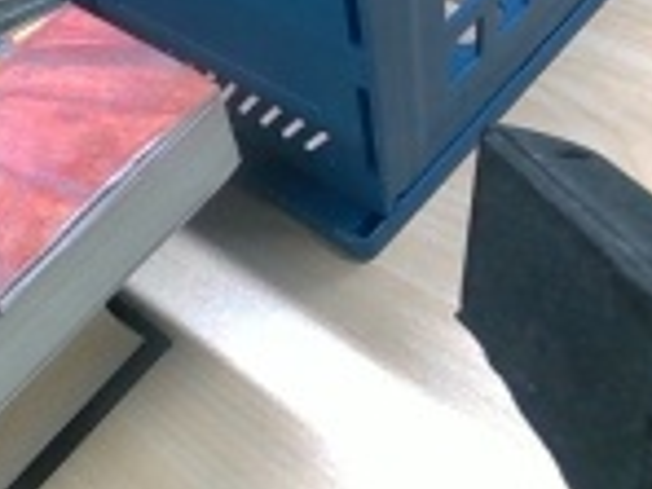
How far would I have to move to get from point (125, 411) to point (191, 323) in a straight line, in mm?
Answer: 23 mm
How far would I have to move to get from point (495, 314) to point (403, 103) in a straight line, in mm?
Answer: 90 mm
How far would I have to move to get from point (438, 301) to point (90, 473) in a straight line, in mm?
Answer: 78 mm
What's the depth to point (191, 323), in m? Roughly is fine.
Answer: 0.21 m
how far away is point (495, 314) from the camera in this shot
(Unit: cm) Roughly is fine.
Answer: 10 cm
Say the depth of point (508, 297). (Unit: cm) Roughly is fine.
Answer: 10 cm
